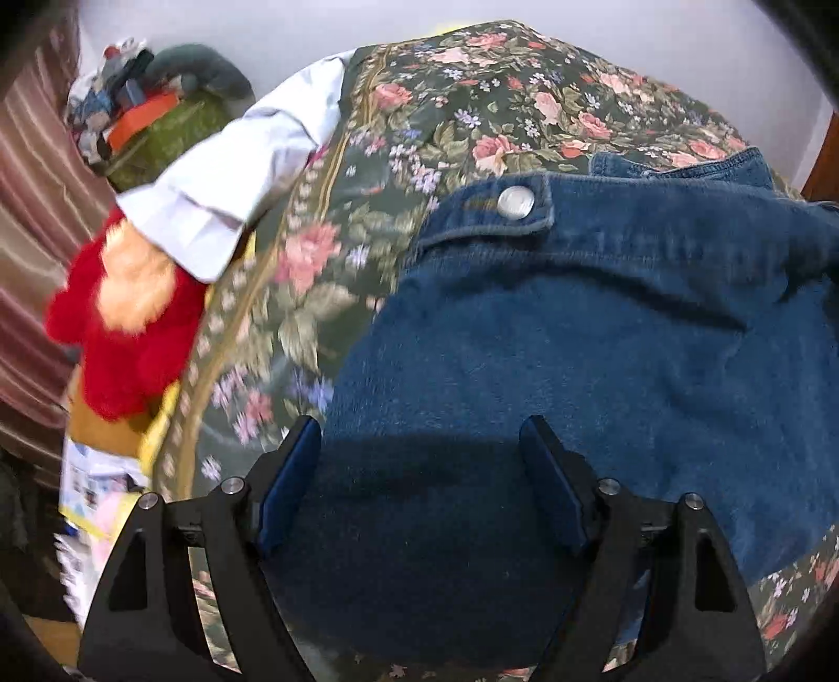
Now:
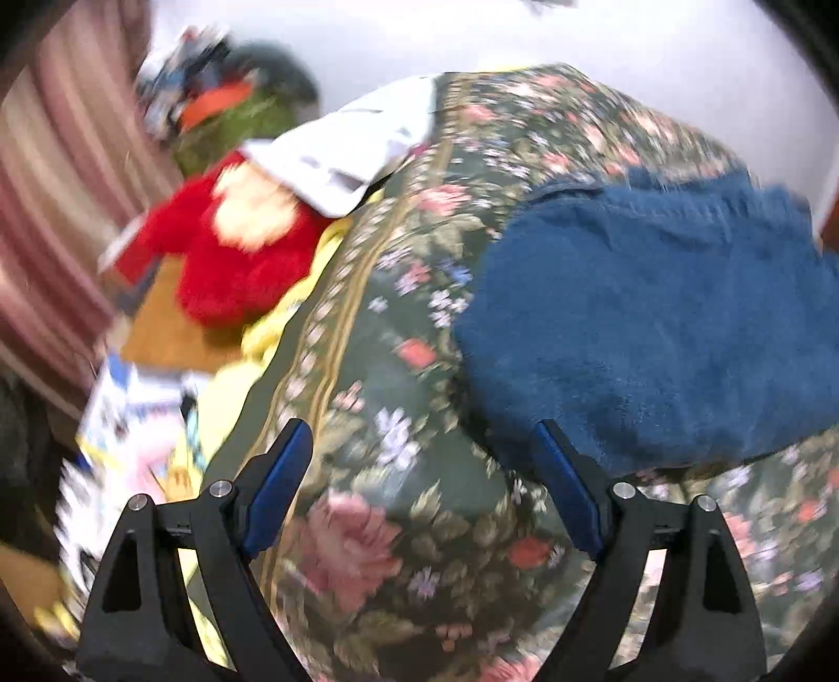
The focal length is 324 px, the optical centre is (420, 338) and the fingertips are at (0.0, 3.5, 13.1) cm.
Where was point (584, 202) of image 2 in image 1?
[494, 257]
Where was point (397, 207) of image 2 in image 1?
[251, 278]
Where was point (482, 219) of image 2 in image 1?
[351, 287]
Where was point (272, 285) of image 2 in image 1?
[162, 373]
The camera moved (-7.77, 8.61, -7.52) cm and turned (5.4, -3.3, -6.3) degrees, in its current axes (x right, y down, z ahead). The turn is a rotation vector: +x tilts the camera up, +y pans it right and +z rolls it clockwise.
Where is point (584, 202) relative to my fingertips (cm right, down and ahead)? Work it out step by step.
In image 1: (494, 257)
Lens distortion: too large to triangulate
Depth ≈ 21.1 cm
Right of the camera ≈ 12.7 cm
Down from the camera ≈ -10.5 cm
From the fingertips = (right, down, depth) - fingertips = (12.7, -10.5, 21.1) - (0.0, 3.5, 13.1) = (12.7, -14.0, 8.0) cm
Between the fingers? no
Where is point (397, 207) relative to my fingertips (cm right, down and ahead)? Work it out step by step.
In image 1: (251, 278)
Lens distortion: too large to triangulate
Depth ≈ 28.3 cm
Right of the camera ≈ -2.1 cm
Down from the camera ≈ -12.1 cm
From the fingertips = (right, down, depth) - fingertips = (-2.1, -12.1, 28.3) - (0.0, 3.5, 13.1) = (-2.1, -15.6, 15.2) cm
Between the fingers? no
